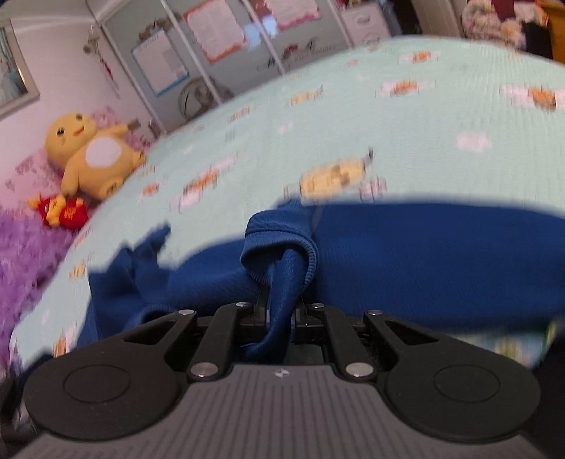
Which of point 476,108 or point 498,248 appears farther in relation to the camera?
point 476,108

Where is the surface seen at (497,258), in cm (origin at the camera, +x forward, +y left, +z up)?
(14.8, -15.9, -2.2)

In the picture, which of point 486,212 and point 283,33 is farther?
point 283,33

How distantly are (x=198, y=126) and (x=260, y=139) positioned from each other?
854 mm

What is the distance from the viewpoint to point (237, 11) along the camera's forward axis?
1.73 metres

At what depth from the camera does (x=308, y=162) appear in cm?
40.9

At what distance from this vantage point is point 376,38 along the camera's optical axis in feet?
6.08

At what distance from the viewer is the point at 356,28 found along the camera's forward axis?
5.951 feet

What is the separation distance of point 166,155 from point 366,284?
1.17m

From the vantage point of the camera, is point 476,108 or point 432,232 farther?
point 476,108

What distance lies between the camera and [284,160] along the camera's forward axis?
0.46 meters

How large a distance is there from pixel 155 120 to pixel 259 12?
4.902ft

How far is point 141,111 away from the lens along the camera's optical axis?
7.100 feet

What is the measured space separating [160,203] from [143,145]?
5.154 ft

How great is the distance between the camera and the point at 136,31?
171.3 cm

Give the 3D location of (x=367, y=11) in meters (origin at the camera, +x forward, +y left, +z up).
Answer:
(1.683, -0.752, 1.980)

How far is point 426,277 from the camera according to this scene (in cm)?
17.1

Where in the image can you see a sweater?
[283,268]
